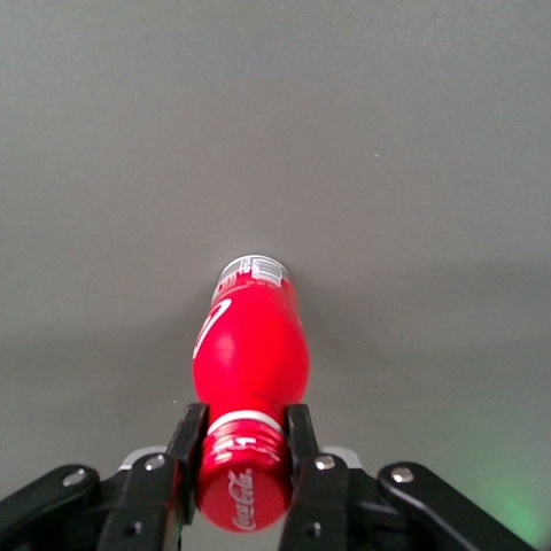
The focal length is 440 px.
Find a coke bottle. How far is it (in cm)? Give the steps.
Location: (250, 355)
Edges: (195, 393), (304, 393)
Span in pixels = 304 - 195 = 109 px
Real span ~ 4.2 cm
Depth = focal length * real span / span in pixels = 440 * 4.2 / 109 = 17.0 cm
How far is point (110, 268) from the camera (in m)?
0.287
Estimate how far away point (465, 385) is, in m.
0.327
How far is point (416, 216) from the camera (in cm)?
29.2
